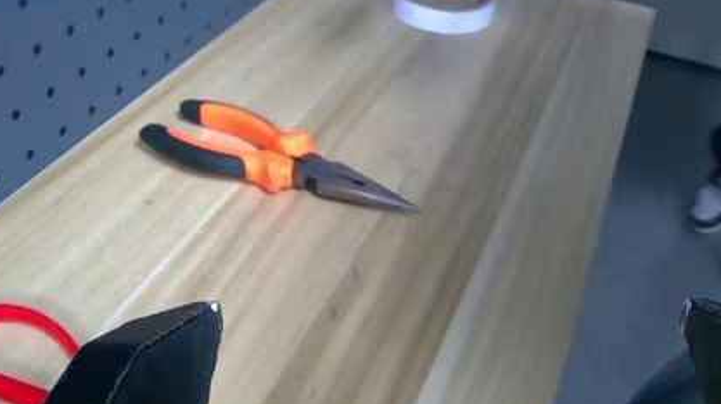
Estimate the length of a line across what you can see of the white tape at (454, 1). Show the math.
Actual span ≈ 7.7 cm
Opposite edges: (395, 1), (493, 1)
Span in the image = 493 - 395 = 98 px
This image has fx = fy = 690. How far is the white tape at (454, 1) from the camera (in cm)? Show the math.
Distance from the camera = focal length × actual span / span in the image = 690 × 7.7 / 98 = 54.2 cm
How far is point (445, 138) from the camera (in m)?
0.421
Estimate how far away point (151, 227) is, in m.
0.341
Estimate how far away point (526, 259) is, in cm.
35.0
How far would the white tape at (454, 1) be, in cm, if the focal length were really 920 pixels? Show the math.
Distance from the camera = focal length × actual span / span in the image = 920 × 7.7 / 98 = 72.3 cm
